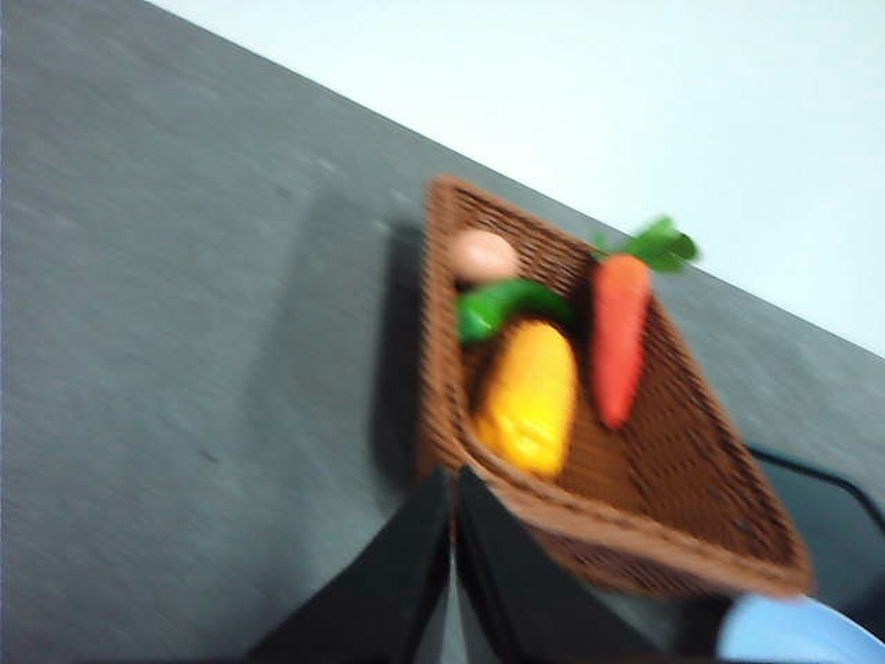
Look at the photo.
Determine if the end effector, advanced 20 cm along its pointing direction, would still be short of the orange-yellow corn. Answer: No
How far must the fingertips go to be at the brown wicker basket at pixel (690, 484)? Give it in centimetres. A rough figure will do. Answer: 26
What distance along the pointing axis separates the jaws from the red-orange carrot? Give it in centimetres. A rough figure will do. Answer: 29
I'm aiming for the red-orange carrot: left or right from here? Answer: right
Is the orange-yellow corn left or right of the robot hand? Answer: right
